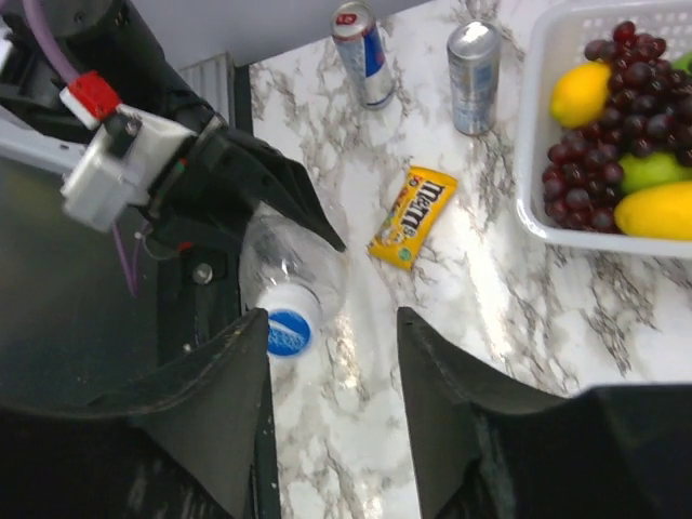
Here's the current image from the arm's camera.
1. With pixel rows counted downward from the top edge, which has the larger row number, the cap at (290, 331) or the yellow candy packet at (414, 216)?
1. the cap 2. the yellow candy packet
1.
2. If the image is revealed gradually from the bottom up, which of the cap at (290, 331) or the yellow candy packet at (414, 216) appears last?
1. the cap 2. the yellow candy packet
2.
